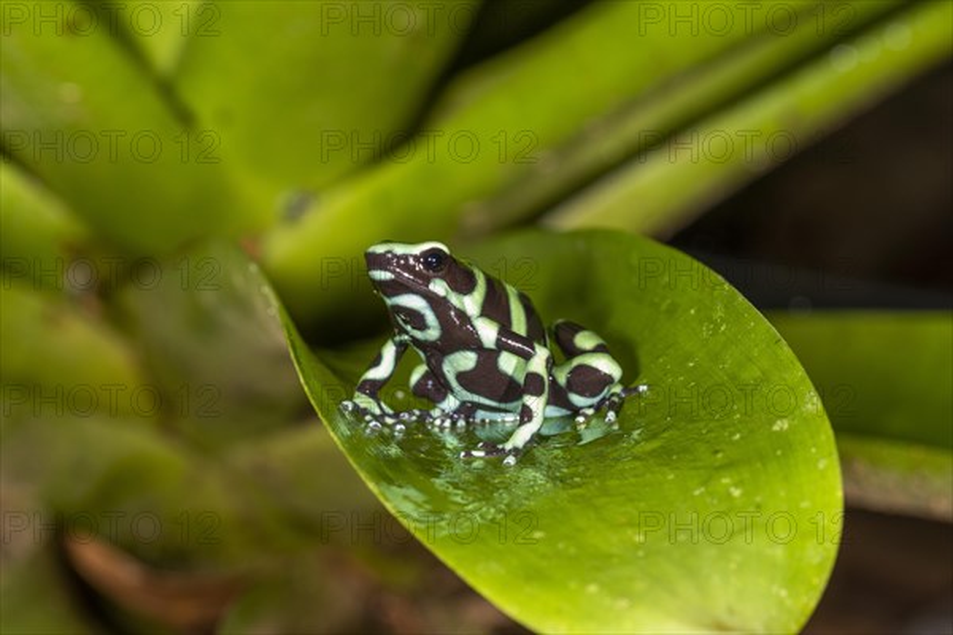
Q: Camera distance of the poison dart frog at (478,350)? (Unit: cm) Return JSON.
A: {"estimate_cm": 19.0}
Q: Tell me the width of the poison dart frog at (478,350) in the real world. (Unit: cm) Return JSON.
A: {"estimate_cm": 1.7}
